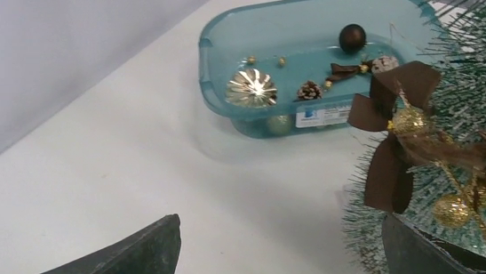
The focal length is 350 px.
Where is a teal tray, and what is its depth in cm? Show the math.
Location: (298, 30)
Edge pixels: (199, 78), (425, 50)
Size in the image = √((425 − 199)² + (78 − 50)²) = 228 px
True size ≈ 36.5 cm
Depth = focal length × true size / size in the image = 350 × 36.5 / 228 = 56.0 cm
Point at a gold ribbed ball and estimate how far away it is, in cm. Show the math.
Location: (450, 211)
Edge pixels: (438, 199), (463, 224)
Size in the image = √((463 − 438)² + (224 − 199)²) = 35 px
True size ≈ 1.4 cm
Depth = focal length × true size / size in the image = 350 × 1.4 / 35 = 14.0 cm
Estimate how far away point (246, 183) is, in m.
0.478
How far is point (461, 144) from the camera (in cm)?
14.9
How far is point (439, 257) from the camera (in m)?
0.096
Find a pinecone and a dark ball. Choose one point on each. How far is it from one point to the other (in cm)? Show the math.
Pinecone: pixel (310, 91), depth ≈ 52.3 cm
Dark ball: pixel (354, 36), depth ≈ 58.5 cm
Offset across the image ≈ 13.5 cm
Depth offset = 58.5 − 52.3 = 6.2 cm
Distance = √(offset across the image² + depth offset²) = √(13.5² + 6.2²) = 14.9 cm
